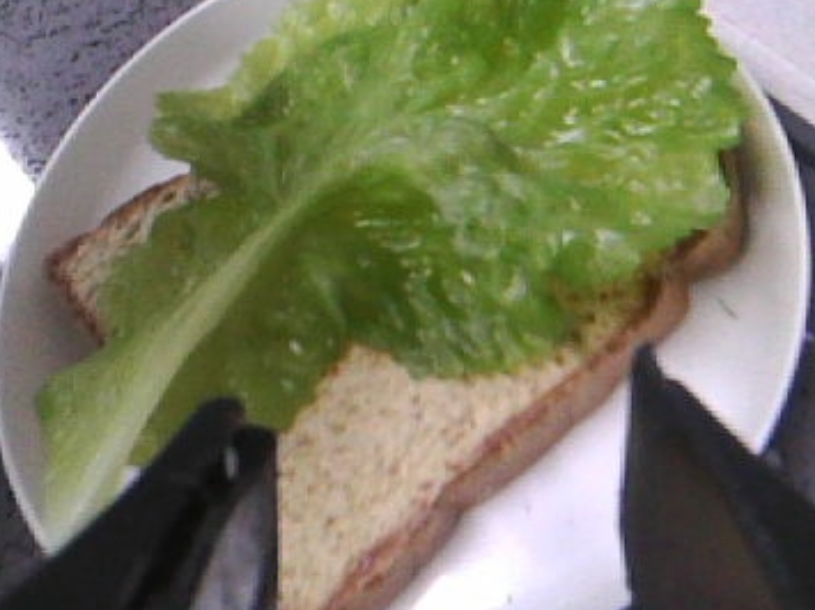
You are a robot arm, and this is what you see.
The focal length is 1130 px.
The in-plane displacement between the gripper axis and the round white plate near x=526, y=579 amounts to 0.02m right and 0.08m down.
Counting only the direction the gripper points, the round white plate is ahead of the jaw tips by 0.08m.
